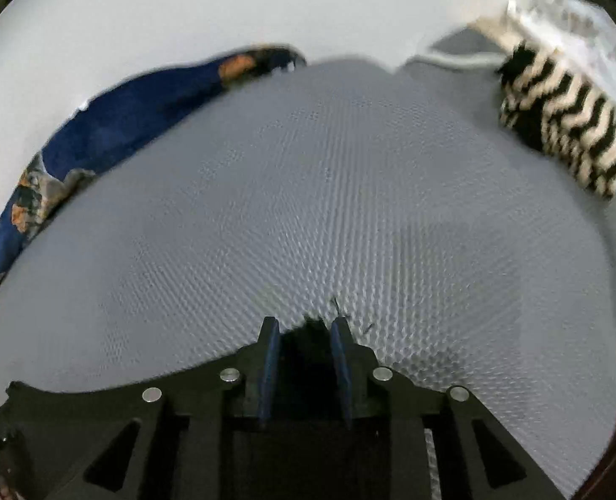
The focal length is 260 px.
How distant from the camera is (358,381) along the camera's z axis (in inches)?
3.06

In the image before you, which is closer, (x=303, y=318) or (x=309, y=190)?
(x=303, y=318)

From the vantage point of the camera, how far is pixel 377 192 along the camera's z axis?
0.656 feet

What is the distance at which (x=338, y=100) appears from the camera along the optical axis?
0.900 ft

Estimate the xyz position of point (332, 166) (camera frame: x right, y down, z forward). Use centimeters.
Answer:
(2.2, -7.4, 22.2)

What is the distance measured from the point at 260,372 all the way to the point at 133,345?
0.567 feet

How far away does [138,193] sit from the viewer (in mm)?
273

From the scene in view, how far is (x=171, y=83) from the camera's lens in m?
0.304

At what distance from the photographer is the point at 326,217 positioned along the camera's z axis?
0.649 feet

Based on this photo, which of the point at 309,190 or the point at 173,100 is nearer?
the point at 309,190

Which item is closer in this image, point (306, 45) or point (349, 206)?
point (349, 206)

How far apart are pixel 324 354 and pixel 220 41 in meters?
0.481

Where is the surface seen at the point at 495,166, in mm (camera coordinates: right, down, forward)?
(180, -82, 193)

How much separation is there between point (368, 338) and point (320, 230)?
0.086 meters

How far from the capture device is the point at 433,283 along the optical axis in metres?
0.159

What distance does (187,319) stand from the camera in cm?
18.0

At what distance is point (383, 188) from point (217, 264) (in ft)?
0.479

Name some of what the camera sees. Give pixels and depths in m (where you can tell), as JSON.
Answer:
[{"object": "black-and-white zigzag cloth", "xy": [566, 119]}, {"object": "pants", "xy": [309, 330], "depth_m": 0.157}]
